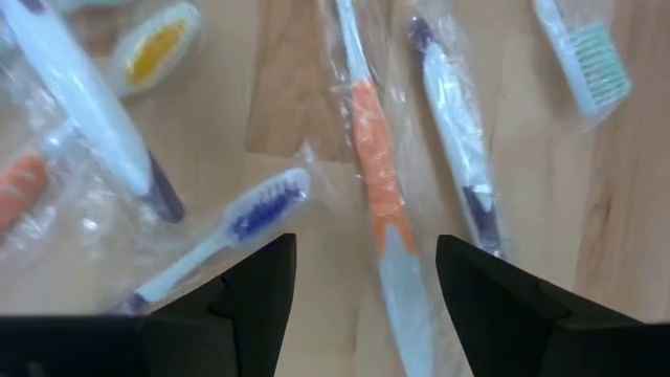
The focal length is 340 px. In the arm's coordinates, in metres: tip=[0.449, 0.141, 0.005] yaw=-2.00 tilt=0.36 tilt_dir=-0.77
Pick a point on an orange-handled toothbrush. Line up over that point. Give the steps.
Orange-handled toothbrush: pixel (379, 190)
Where the gripper would land: (359, 240)
Error right in the image ≈ 0.007 m
Error up in the image ≈ 0.019 m
Image right, in the arm's axes = (cos(yaw), sin(yaw)) = (cos(-2.00), sin(-2.00)) = (-0.416, -0.909)
Image up, in the arm's axes = (-sin(yaw), cos(yaw)) = (0.909, -0.416)
Move = error right × image right + error up × image up = 0.007 × (-0.416, -0.909) + 0.019 × (0.909, -0.416) = (0.014, -0.014) m
Target = tip + move = (0.449, 0.141) + (0.014, -0.014) = (0.463, 0.127) m
Length of the move = √(0.014² + (-0.014)²) = 0.01980 m
Lined up already (within 0.02 m)? 0.01980 < 0.02, so yes
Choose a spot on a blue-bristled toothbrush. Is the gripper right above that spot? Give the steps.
Blue-bristled toothbrush: pixel (246, 227)
Where the gripper would land: (359, 240)
Error right in the image ≈ -0.040 m
Error up in the image ≈ 0.006 m
Image right, in the arm's axes = (cos(yaw), sin(yaw)) = (cos(-2.00), sin(-2.00)) = (-0.416, -0.909)
Image up, in the arm's axes = (-sin(yaw), cos(yaw)) = (0.909, -0.416)
Move = error right × image right + error up × image up = -0.040 × (-0.416, -0.909) + 0.006 × (0.909, -0.416) = (0.022, 0.034) m
Target = tip + move = (0.449, 0.141) + (0.022, 0.034) = (0.471, 0.175) m
Length of the move = √(0.022² + 0.034²) = 0.040 m
Lined up (within 0.02 m)? 0.040 ≥ 0.02, so no
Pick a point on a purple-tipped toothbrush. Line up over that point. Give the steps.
Purple-tipped toothbrush: pixel (459, 148)
Where the gripper would land: (359, 240)
Error right in the image ≈ 0.036 m
Error up in the image ≈ 0.034 m
Image right, in the arm's axes = (cos(yaw), sin(yaw)) = (cos(-2.00), sin(-2.00)) = (-0.416, -0.909)
Image up, in the arm's axes = (-sin(yaw), cos(yaw)) = (0.909, -0.416)
Move = error right × image right + error up × image up = 0.036 × (-0.416, -0.909) + 0.034 × (0.909, -0.416) = (0.016, -0.047) m
Target = tip + move = (0.449, 0.141) + (0.016, -0.047) = (0.465, 0.094) m
Length of the move = √(0.016² + (-0.047)²) = 0.050 m
Lined up already (within 0.02 m)? 0.050 ≥ 0.02, so no
